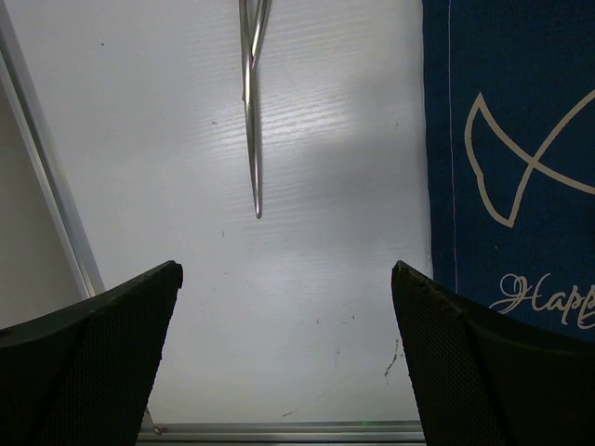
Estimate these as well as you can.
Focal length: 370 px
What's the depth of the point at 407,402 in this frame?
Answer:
Approx. 337 mm
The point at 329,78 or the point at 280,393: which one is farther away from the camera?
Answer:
The point at 280,393
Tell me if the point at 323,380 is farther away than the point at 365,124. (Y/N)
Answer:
Y
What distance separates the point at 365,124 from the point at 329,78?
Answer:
Approx. 43 mm
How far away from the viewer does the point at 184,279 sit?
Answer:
Approx. 336 mm
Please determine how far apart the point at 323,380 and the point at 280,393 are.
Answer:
Approx. 47 mm
